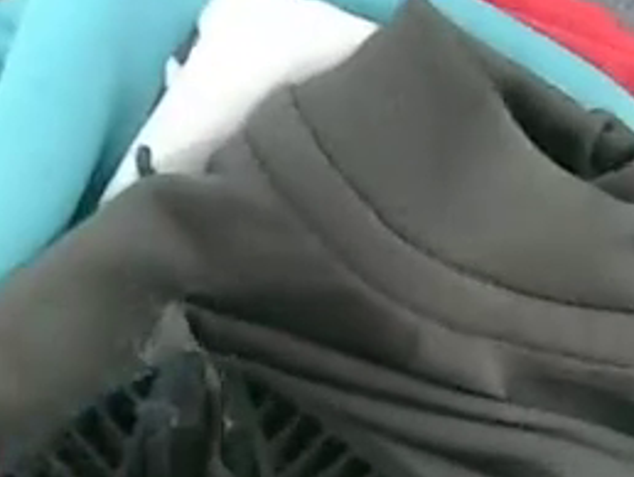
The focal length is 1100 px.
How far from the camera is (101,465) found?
11.0cm

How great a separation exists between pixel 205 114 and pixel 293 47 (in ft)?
0.044

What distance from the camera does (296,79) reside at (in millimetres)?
132

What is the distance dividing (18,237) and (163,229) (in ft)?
0.081

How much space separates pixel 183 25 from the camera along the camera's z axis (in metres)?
0.137

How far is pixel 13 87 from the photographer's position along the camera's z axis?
136mm

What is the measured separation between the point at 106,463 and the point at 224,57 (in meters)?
0.051

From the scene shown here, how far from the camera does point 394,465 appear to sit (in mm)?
111

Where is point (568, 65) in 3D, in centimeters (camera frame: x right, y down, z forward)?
(3.8, -2.6, 16.9)

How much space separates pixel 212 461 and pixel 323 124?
4.0 centimetres

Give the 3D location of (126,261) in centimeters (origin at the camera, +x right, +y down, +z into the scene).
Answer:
(-2.2, 0.3, 12.9)

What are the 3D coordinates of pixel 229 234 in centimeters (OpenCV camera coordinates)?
(-1.0, 0.0, 12.9)

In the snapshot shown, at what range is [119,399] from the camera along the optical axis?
12.1cm

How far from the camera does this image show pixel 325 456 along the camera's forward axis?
114 millimetres

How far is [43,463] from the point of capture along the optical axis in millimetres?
109

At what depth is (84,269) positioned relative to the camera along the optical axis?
5.09 inches
